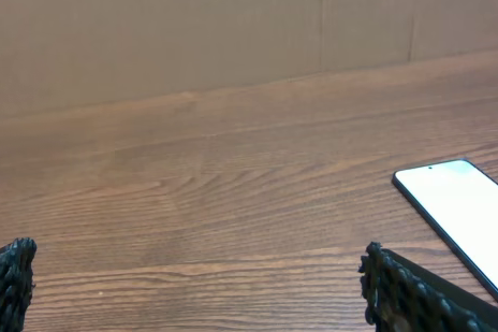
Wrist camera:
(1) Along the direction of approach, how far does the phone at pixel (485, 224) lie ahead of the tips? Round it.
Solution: Roughly 15 cm.
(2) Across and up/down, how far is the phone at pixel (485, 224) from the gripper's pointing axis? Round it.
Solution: 22 cm right, 11 cm down.
